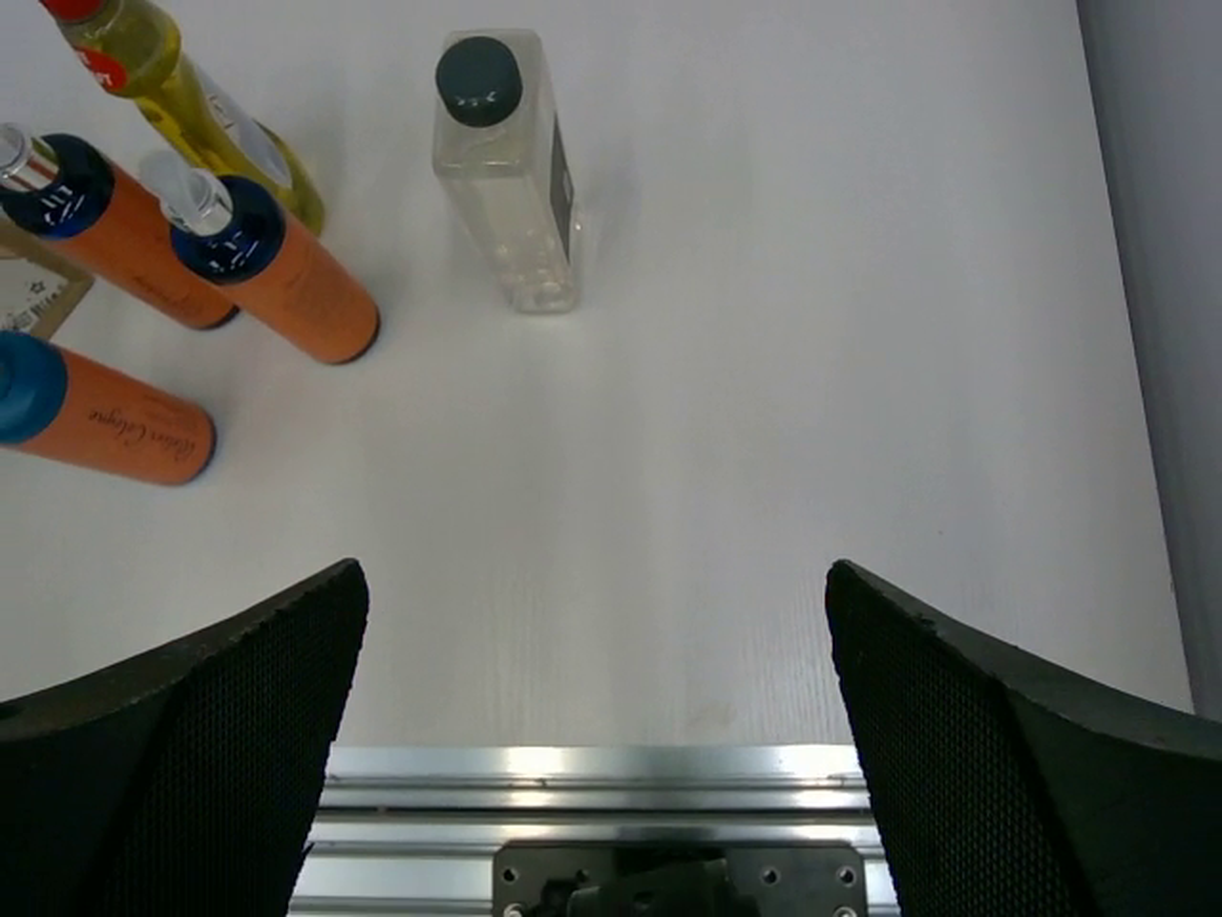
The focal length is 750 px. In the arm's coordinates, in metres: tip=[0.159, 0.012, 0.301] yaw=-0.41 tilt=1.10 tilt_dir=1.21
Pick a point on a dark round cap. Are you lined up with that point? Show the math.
Dark round cap: at (478, 67)
Going straight down, the gripper lands at: (641, 612)
Gap right in the picture ≈ -0.061 m
Gap up in the picture ≈ 0.216 m
Picture right, in the arm's axes = (cos(yaw), sin(yaw)) = (cos(-0.41), sin(-0.41)) = (0.917, -0.399)
Picture up, in the arm's axes = (-sin(yaw), cos(yaw)) = (0.399, 0.917)
Move = gap right · picture right + gap up · picture up = -0.061 · (0.917, -0.399) + 0.216 · (0.399, 0.917) = (0.030, 0.222) m
New position = tip + move = (0.159, 0.012) + (0.030, 0.222) = (0.189, 0.234) m
Distance to move = √(0.030² + 0.222²) = 0.224 m
Lined up (within 0.02 m)? 0.224 ≥ 0.02, so no
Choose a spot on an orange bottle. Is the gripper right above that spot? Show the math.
Orange bottle: at (73, 411)
Going straight down, the gripper lands at: (641, 612)
Gap right in the picture ≈ -0.276 m
Gap up in the picture ≈ 0.091 m
Picture right, in the arm's axes = (cos(yaw), sin(yaw)) = (cos(-0.41), sin(-0.41)) = (0.917, -0.399)
Picture up, in the arm's axes = (-sin(yaw), cos(yaw)) = (0.399, 0.917)
Move = gap right · picture right + gap up · picture up = -0.276 · (0.917, -0.399) + 0.091 · (0.399, 0.917) = (-0.217, 0.194) m
New position = tip + move = (0.159, 0.012) + (-0.217, 0.194) = (-0.058, 0.206) m
Distance to move = √((-0.217)² + 0.194²) = 0.291 m
Lined up (within 0.02 m)? 0.291 ≥ 0.02, so no
